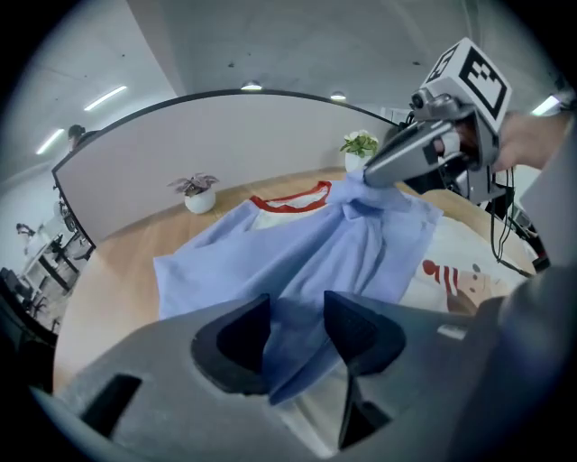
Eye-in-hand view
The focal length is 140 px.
Q: Does the gap between the lens and the point at [270, 161] exceed 16 cm?
A: yes
Q: How far off is the small white pot near [199, 201] from whoever took this picture in centimeters?
A: 22.5 cm or so.
Q: From the camera, how far is the point at [334, 120] in centimeters?
A: It's roughly 40.4 cm from the lens.
Q: what's the real distance the point at [237, 304] to the small white pot near [199, 201]
I need it in centimeters.
A: Best guess: 23.2 cm.
Q: How much distance separates the camera from the point at [237, 304] in centimeters?
A: Approximately 6.9 cm.
